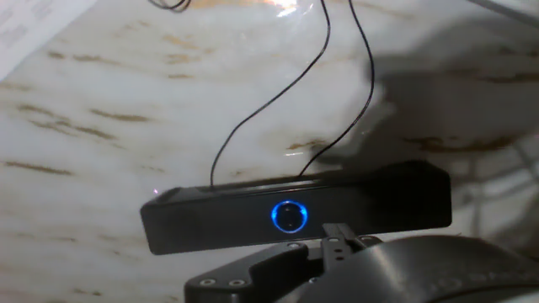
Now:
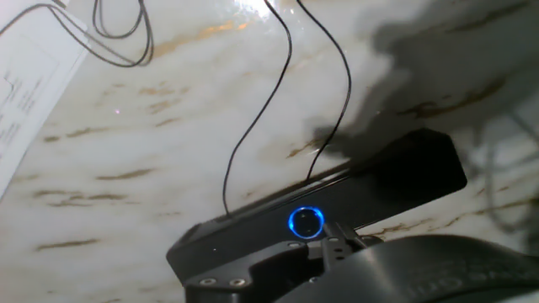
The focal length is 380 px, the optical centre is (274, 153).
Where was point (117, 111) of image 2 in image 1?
[133, 49]
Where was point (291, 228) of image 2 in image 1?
[273, 218]
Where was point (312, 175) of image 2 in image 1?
[305, 173]
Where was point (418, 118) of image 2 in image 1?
[423, 150]
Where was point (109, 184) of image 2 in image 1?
[100, 120]
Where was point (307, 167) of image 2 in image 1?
[303, 164]
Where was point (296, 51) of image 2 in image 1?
[331, 49]
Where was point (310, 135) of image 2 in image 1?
[316, 135]
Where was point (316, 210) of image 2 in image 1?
[302, 208]
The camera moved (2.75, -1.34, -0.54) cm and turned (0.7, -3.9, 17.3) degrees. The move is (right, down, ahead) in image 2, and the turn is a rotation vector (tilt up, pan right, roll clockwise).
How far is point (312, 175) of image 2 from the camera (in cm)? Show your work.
Match in image 1: (305, 173)
Lens distortion: small
Without the rotation = (305, 173) rotated by (-0.7, 3.9, -17.3) degrees = (336, 164)
Parallax in x = 336 - 312 = 24 px
Pixels from centre = 336 - 274 = 62 px
Depth = (focal length × move right - pixels from centre × move ahead) / parallax = (380 × 2.75 - 62 × (-0.54)) / 24 = (1045 - (-33.48)) / 24 = 1078.48 / 24 = 44.9 cm
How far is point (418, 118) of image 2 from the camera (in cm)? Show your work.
Match in image 1: (423, 150)
Lens distortion: small
Without the rotation = (423, 150) rotated by (-0.7, 3.9, -17.3) degrees = (446, 105)
Parallax in x = 446 - 418 = 28 px
Pixels from centre = 446 - 274 = 172 px
Depth = (focal length × move right - pixels from centre × move ahead) / parallax = (380 × 2.75 - 172 × (-0.54)) / 28 = (1045 - (-92.88)) / 28 = 1137.88 / 28 = 40.6 cm
